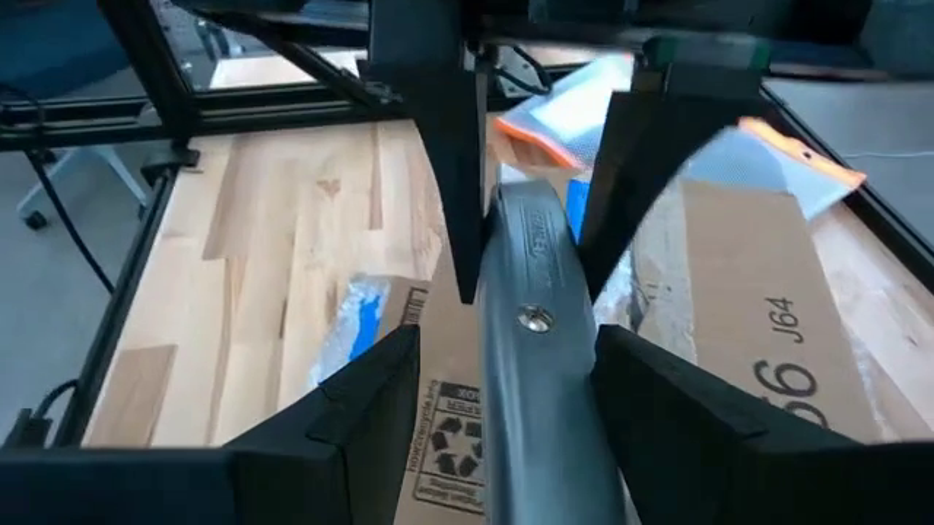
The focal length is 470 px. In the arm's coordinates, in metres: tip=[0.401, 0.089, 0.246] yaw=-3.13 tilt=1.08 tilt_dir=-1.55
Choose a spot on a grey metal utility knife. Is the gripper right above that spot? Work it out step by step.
Grey metal utility knife: at (540, 336)
Where the gripper would land: (509, 347)
Offset right in the picture ≈ 0.008 m
Offset up in the picture ≈ 0.003 m
Picture right, in the arm's axes = (cos(yaw), sin(yaw)) = (cos(-3.13), sin(-3.13)) = (-1.000, -0.012)
Picture up, in the arm's axes = (-sin(yaw), cos(yaw)) = (0.012, -1.000)
Move = offset right × picture right + offset up × picture up = 0.008 × (-1.000, -0.012) + 0.003 × (0.012, -1.000) = (-0.008, -0.003) m
Goal = tip + move = (0.401, 0.089) + (-0.008, -0.003) = (0.393, 0.086) m
Length of the move = √((-0.008)² + (-0.003)²) = 0.009 m
Lined up (within 0.02 m)? 0.009 < 0.02, so yes
